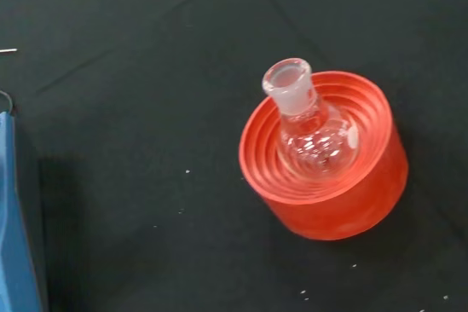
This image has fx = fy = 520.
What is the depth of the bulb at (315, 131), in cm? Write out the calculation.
Actual span ≈ 7.1 cm
Endpoints: (298, 59), (327, 178)
Apparent span = √((327 − 298)² + (178 − 59)²) = 122 px
Distance = focal length × actual span ÷ apparent span = 520 × 7.1 ÷ 122 = 30.3 cm
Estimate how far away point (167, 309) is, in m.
0.338
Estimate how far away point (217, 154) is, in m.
0.396
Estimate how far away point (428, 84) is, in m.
0.357
